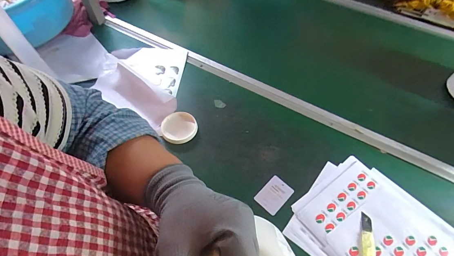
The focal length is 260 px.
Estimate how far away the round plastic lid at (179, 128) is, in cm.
58.1
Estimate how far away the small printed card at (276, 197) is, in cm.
51.1
